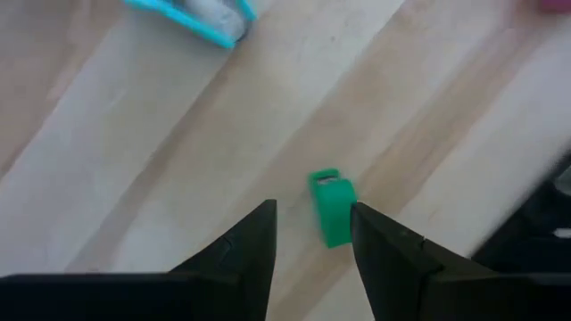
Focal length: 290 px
> The green stapler at pixel (332, 208) is not as close as the pale teal stapler at pixel (201, 16) to which side edge of the photo, left or right?
left
> Suppose the green stapler at pixel (332, 208) is to be moved into the pale teal stapler at pixel (201, 16)'s column of the photo. Is the needed shift toward the right?
no
